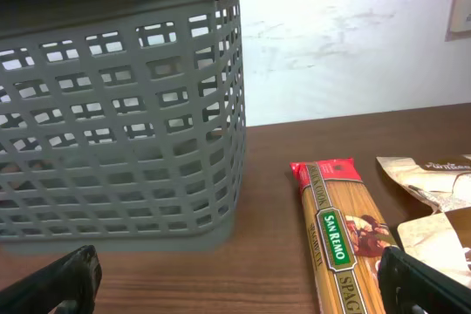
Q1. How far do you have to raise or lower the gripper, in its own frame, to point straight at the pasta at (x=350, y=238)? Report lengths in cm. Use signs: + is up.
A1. -11.3

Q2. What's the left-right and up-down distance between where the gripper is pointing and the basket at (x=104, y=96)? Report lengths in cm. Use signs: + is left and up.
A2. (+10.3, +2.4)

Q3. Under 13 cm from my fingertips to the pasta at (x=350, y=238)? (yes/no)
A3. no

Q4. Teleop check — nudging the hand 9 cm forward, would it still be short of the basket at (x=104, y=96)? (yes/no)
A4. yes

